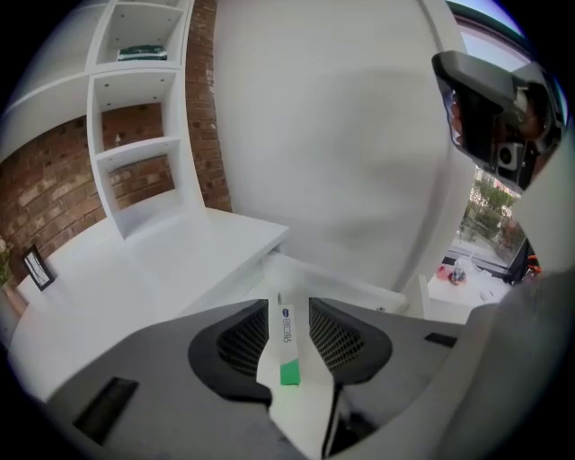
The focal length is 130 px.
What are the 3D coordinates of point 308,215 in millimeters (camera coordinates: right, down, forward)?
(86, -59, 595)

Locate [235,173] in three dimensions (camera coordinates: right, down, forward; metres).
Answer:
(-0.318, -0.327, 0.748)

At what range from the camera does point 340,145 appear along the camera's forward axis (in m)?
0.405

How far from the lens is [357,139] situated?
36.9 cm

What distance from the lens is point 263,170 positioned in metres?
0.628

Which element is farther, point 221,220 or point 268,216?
point 268,216

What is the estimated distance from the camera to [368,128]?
1.095 feet

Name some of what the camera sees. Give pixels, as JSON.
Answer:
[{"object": "white desk", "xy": [172, 261]}]

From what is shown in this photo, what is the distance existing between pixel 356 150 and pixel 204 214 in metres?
0.533

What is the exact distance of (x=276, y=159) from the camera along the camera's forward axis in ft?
1.847

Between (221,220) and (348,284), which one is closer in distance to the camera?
(348,284)

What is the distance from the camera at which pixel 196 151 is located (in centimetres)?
61.3

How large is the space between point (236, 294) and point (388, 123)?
604mm

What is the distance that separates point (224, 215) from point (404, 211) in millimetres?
570

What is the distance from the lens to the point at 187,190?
43.6cm

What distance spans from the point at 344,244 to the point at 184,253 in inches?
21.70

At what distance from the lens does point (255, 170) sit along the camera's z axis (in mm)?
654

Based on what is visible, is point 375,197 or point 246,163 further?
point 246,163
